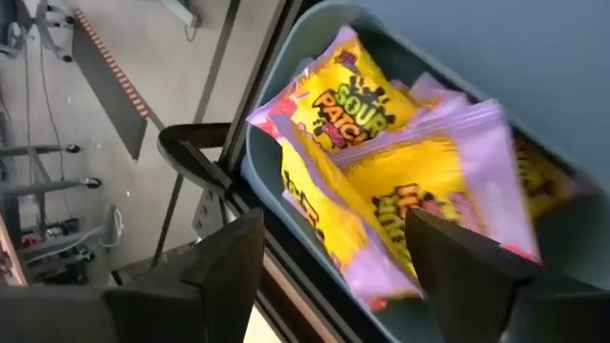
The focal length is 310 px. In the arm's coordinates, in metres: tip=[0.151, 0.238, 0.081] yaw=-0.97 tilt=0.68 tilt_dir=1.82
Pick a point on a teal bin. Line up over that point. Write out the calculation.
Teal bin: at (570, 230)
Where the gripper would land: (372, 212)
Gap right in the picture: about 0.070 m
Gap up in the picture: about -0.011 m
Picture right, in the arm's axes = (cos(yaw), sin(yaw)) = (cos(-0.97), sin(-0.97)) = (0.565, -0.825)
Picture up, in the arm's axes = (-sin(yaw), cos(yaw)) = (0.825, 0.565)
Move = gap right * picture right + gap up * picture up = 0.070 * (0.565, -0.825) + (-0.011) * (0.825, 0.565) = (0.030, -0.064) m
Target = tip + move = (0.151, 0.238) + (0.030, -0.064) = (0.181, 0.174) m
Length of the move = sqrt(0.030^2 + (-0.064)^2) = 0.071 m
Lined up before the move (within 0.02 m)? 0.071 >= 0.02, so no
